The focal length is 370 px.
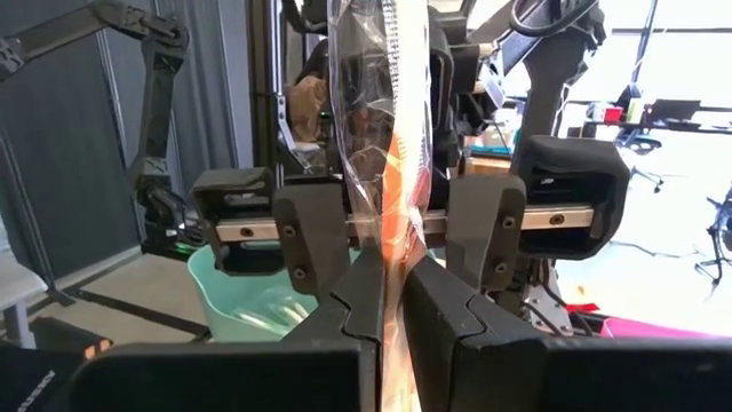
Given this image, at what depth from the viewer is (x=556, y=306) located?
507 millimetres

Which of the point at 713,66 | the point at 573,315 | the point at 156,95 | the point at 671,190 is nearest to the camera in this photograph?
the point at 573,315

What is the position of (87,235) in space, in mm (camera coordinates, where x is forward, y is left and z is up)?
(2124, 1593, -185)

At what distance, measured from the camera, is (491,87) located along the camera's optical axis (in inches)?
10.62

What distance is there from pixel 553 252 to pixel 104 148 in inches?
98.90

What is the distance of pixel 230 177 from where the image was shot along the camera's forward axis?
0.166 metres

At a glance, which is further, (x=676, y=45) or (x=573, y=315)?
(x=676, y=45)

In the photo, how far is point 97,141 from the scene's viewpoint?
2.069 metres

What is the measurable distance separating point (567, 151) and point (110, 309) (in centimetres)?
230.9

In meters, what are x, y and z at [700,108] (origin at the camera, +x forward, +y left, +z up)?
(3.252, -2.971, 0.836)

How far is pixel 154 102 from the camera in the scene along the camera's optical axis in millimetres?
669

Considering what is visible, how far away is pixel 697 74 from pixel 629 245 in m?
1.758

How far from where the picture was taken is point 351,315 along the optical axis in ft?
0.218

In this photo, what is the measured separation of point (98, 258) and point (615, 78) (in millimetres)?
4514

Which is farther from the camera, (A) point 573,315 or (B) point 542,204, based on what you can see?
(A) point 573,315

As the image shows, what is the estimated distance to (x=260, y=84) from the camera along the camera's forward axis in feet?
1.689

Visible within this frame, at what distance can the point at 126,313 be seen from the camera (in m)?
1.888
